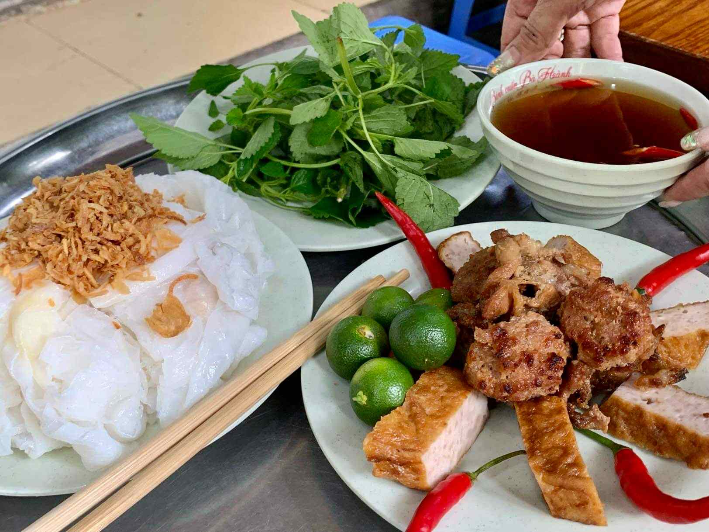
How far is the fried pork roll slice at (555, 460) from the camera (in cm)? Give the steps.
Edge pixels: (539, 398), (584, 524)
Physical size ≈ 5.1 cm
Apparent size = sqrt((584 - 539)^2 + (524 - 398)^2) = 134 px
Focal length ≈ 590 px
Distance = focal length * physical size / apparent size = 590 * 5.1 / 134 = 22.5 cm
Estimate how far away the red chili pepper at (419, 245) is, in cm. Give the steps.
Edge pixels: (380, 192), (439, 288)
Physical size ≈ 6.2 cm
Apparent size = sqrt((439 - 380)^2 + (288 - 192)^2) = 113 px
Distance = focal length * physical size / apparent size = 590 * 6.2 / 113 = 32.4 cm
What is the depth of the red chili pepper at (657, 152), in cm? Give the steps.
Edge pixels: (625, 151), (683, 154)
Physical size ≈ 3.4 cm
Apparent size = sqrt((683 - 625)^2 + (154 - 151)^2) = 58 px
Distance = focal length * physical size / apparent size = 590 * 3.4 / 58 = 34.6 cm
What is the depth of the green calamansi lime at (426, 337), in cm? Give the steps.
Edge pixels: (388, 337), (456, 337)
Physical size ≈ 2.9 cm
Apparent size = 456 - 388 = 68 px
Distance = focal length * physical size / apparent size = 590 * 2.9 / 68 = 25.2 cm
